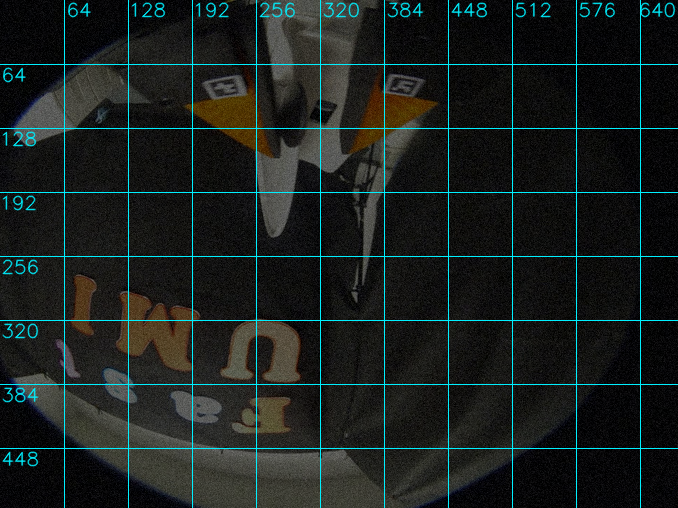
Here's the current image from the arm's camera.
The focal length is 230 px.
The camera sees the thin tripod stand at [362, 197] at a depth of 60.1 inches.
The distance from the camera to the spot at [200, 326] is 33.8 inches.
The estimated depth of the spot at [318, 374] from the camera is 43.1 inches.
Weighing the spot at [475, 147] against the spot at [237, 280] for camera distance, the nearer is the spot at [475, 147].
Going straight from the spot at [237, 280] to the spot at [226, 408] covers 32.5 inches.
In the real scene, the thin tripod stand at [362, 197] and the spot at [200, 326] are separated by 52.6 inches, point to point.
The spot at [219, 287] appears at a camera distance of 37.2 inches.
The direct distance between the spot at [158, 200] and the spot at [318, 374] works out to 54.1 inches.
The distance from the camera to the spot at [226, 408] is 31.4 inches.
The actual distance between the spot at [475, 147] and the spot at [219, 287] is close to 51.9 inches.
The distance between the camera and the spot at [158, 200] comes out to 33.3 inches.
